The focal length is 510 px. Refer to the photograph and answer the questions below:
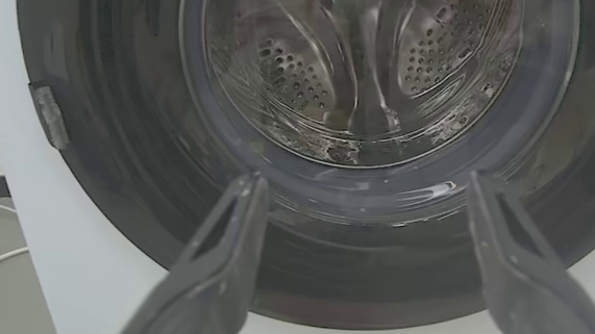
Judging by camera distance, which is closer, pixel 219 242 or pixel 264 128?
pixel 219 242

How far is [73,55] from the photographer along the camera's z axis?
373 millimetres

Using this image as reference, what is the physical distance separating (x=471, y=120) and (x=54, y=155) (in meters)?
0.360

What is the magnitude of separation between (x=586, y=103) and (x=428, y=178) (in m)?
0.158

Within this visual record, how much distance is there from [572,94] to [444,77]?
113mm

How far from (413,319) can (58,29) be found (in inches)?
14.37

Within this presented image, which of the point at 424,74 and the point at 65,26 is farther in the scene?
the point at 424,74

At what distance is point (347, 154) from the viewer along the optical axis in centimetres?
48.8

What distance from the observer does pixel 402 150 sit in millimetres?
483

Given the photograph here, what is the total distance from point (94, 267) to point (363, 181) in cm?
25.9

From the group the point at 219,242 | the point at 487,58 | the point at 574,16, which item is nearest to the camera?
the point at 219,242

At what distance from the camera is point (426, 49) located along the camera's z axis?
0.437m

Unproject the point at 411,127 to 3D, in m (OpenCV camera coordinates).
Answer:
(0.107, -0.038, 0.473)

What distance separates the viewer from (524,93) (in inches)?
17.00

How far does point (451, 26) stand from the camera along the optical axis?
0.425 m

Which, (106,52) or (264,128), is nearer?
(106,52)

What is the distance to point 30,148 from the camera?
440mm

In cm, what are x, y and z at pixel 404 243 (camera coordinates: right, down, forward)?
(9.6, 6.9, 44.9)

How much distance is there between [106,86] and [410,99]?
249 mm

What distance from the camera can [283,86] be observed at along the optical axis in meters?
0.460

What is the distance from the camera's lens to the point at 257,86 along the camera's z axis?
1.496 feet

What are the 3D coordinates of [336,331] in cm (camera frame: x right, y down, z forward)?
(4.0, 17.0, 53.0)

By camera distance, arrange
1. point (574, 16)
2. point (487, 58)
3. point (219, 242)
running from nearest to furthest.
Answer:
1. point (219, 242)
2. point (574, 16)
3. point (487, 58)
